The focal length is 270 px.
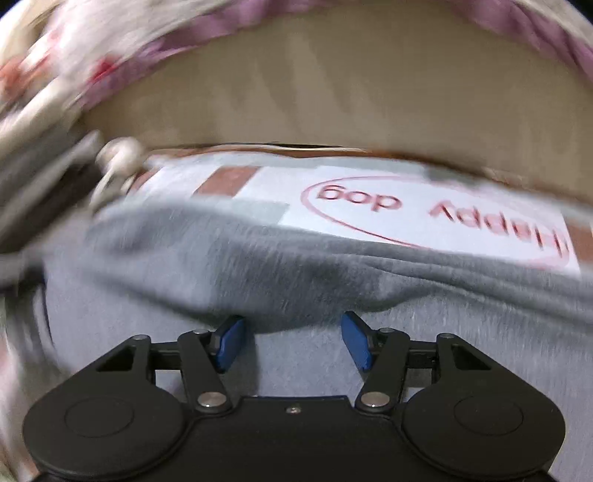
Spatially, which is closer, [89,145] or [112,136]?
[89,145]

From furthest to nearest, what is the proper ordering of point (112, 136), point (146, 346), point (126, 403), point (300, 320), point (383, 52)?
point (112, 136) > point (383, 52) > point (300, 320) > point (146, 346) > point (126, 403)

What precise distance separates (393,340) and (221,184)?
284mm

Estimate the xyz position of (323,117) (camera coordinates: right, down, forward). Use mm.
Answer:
(39, -156, 289)

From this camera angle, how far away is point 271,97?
0.966ft

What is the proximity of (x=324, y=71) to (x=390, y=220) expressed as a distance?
0.174m

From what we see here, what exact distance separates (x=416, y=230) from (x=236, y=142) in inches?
11.15

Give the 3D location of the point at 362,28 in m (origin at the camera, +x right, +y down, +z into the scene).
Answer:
(0.070, -0.215, 0.190)

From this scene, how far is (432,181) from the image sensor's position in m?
0.250

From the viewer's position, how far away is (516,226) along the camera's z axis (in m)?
0.189

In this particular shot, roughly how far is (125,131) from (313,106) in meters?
0.399

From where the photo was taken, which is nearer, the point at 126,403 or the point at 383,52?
the point at 126,403

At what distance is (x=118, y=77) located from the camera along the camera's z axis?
328 mm

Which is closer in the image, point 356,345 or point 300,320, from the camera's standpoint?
point 356,345

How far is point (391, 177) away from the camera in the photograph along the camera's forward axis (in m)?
0.267

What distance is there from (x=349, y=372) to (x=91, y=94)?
0.632 metres

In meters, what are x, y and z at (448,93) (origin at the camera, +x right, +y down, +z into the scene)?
(0.156, -0.154, 0.201)

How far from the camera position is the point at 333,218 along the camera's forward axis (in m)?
0.238

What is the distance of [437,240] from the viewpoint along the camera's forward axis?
19.9cm

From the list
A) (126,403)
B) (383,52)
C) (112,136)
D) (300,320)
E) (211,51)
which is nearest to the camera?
(126,403)

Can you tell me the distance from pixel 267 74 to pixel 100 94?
0.373m

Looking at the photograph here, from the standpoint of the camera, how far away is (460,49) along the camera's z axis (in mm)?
160

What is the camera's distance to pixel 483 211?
0.209m
